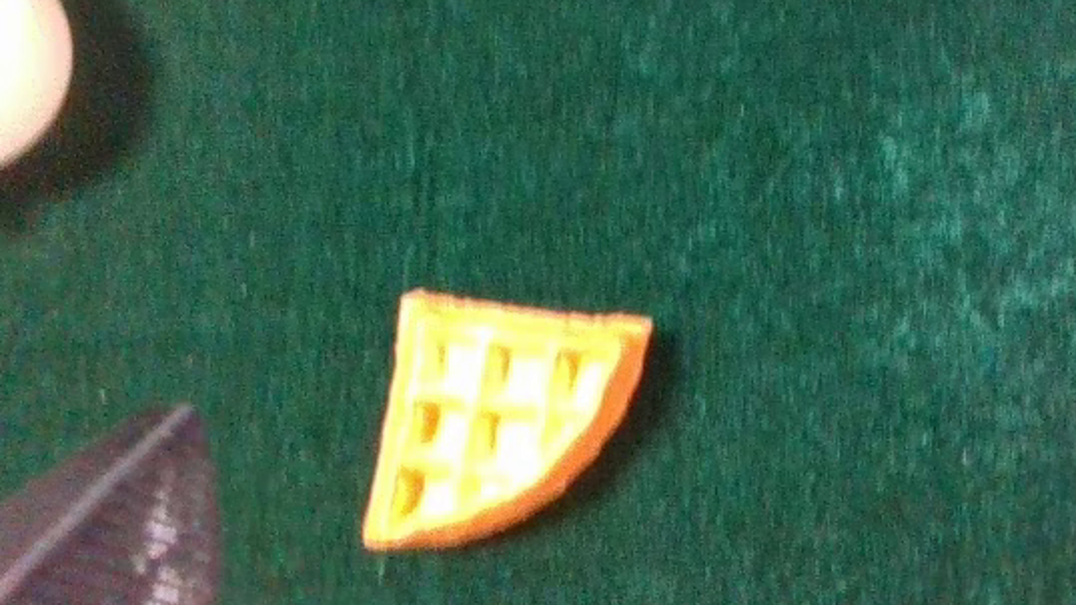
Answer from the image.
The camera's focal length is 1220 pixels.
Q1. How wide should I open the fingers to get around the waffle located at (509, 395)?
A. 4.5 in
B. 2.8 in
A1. B.

